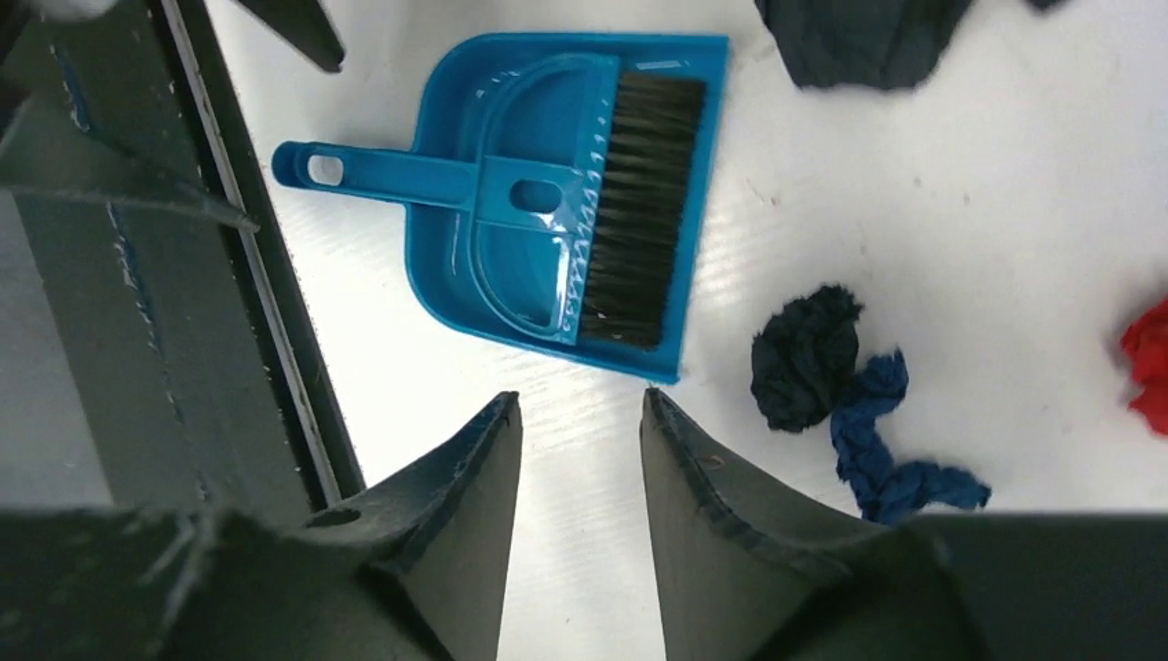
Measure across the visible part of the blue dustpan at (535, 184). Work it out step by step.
Physical size ≈ 17.8 cm
Opposite edges: (282, 145), (702, 211)
Apparent size = √((702 - 282)² + (211 - 145)²) = 425 px
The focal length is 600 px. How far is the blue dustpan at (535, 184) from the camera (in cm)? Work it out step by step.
Depth = focal length × physical size / apparent size = 600 × 17.8 / 425 = 25.1 cm
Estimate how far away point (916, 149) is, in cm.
20.4
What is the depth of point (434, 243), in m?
0.242
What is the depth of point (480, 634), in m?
0.092
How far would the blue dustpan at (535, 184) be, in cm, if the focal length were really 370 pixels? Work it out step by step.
Depth = focal length × physical size / apparent size = 370 × 17.8 / 425 = 15.5 cm
